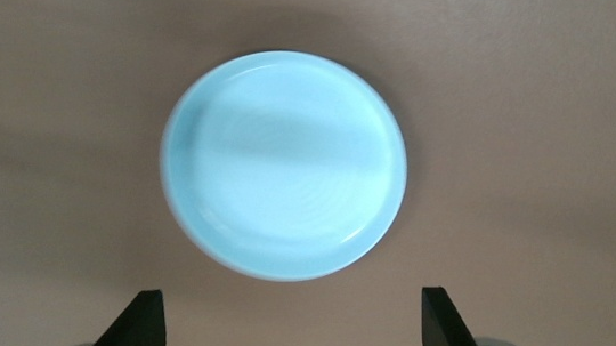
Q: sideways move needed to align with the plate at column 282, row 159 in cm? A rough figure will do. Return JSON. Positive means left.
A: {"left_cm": 2}
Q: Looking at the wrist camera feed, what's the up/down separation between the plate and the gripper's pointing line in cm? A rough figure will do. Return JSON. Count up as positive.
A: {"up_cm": 2}
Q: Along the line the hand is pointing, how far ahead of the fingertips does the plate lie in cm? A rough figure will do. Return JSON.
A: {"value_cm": 19}
